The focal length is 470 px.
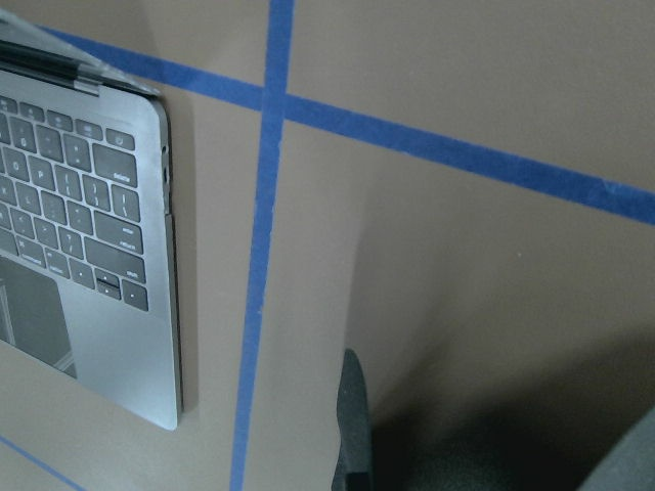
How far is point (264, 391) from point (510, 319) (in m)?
0.143

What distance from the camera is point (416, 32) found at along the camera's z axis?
6.08 inches

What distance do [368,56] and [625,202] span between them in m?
0.097

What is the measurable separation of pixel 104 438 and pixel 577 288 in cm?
35.7

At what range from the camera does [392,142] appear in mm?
173

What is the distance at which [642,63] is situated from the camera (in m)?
0.134

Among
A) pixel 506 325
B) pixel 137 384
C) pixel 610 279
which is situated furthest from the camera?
pixel 137 384

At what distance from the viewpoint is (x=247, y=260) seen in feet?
0.745

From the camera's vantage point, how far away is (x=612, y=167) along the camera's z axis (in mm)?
148

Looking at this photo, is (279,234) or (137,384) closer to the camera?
(279,234)

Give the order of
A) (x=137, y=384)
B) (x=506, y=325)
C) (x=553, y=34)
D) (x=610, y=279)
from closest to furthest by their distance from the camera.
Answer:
1. (x=553, y=34)
2. (x=610, y=279)
3. (x=506, y=325)
4. (x=137, y=384)

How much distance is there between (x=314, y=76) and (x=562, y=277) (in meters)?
0.116

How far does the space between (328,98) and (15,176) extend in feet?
0.630

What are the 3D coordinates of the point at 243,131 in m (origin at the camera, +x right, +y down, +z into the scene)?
(-0.035, -0.047, 0.198)

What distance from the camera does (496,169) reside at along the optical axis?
0.532ft

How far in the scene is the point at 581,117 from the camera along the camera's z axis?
0.145 meters

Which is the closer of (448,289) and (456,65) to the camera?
(456,65)

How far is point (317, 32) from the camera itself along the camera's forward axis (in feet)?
0.550

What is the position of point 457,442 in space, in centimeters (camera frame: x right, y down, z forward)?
(6.1, 9.3, 22.0)

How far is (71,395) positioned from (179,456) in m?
0.101

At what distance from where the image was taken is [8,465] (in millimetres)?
484

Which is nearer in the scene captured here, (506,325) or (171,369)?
(506,325)

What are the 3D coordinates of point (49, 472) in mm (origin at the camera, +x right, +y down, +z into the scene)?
(-264, 217, 445)
